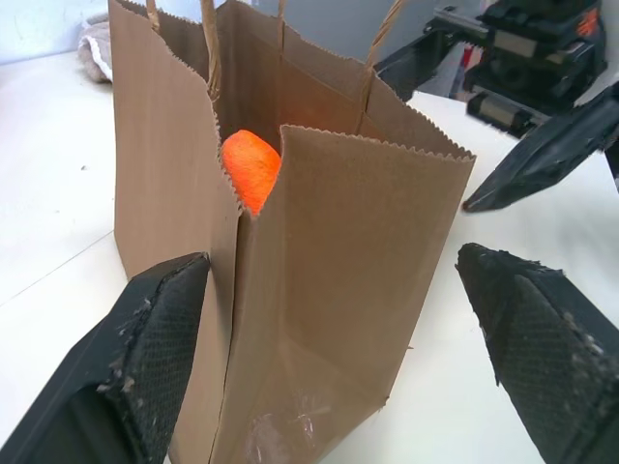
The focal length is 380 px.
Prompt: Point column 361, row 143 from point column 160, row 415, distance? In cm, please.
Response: ~7.7 cm.

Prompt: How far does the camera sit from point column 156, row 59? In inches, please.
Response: ~5.4 in.

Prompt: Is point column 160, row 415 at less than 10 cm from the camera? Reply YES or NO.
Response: YES.

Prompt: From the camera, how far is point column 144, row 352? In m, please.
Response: ~0.062 m.

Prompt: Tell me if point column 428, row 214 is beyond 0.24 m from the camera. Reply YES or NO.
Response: NO.

